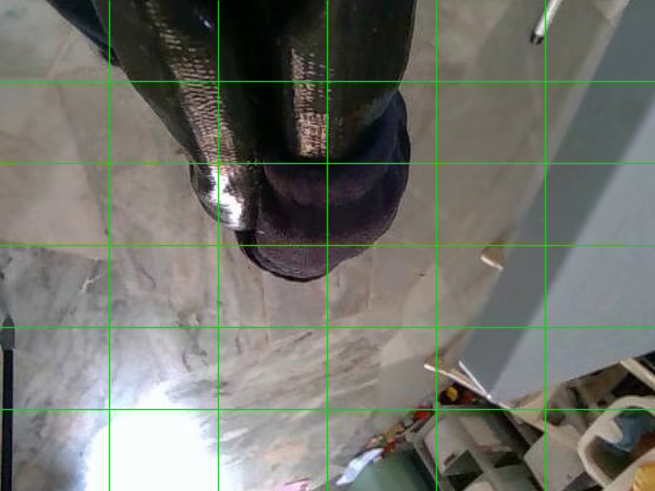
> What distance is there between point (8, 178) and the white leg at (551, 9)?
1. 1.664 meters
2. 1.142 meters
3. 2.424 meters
2. 1.142 meters
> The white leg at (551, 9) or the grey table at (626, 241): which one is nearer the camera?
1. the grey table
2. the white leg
1. the grey table
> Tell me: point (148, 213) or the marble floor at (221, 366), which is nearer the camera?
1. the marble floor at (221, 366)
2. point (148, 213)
2. point (148, 213)
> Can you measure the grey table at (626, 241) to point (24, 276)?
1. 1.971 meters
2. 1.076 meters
2. 1.076 meters
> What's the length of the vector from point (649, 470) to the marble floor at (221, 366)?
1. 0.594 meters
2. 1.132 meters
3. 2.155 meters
2. 1.132 meters
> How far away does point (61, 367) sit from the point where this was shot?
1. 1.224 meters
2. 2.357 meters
1. 1.224 meters
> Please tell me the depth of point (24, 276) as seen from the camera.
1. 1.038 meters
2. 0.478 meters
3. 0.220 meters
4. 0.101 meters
1. 1.038 meters
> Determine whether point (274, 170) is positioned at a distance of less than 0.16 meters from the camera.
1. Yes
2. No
1. Yes
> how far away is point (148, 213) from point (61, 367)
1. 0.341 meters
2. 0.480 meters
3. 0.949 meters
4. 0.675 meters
2. 0.480 meters
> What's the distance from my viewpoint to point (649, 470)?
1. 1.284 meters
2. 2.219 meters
1. 1.284 meters
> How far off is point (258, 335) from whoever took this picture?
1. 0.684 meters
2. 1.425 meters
2. 1.425 meters
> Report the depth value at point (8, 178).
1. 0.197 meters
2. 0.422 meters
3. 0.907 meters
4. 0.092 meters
3. 0.907 meters
